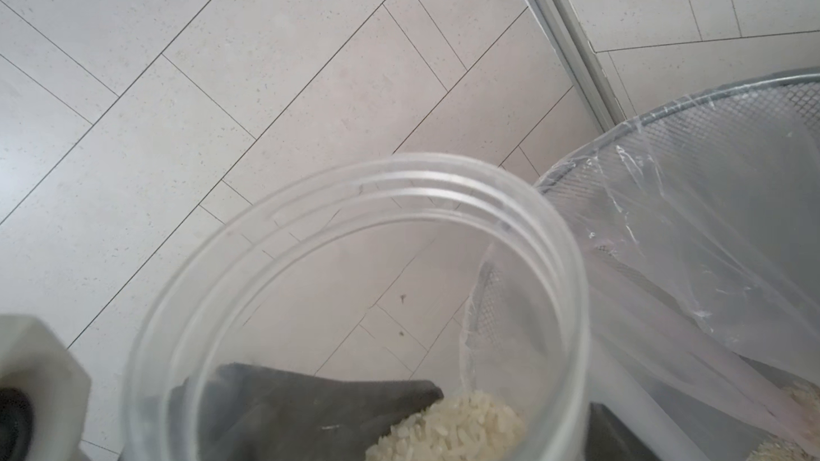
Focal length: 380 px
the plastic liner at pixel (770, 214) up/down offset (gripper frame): 2.1 centimeters down.
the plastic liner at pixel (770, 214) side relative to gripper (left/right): Right.
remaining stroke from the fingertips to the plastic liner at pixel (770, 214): 14.6 centimeters.
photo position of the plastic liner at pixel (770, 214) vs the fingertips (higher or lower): Higher.
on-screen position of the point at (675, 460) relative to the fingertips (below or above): Below.
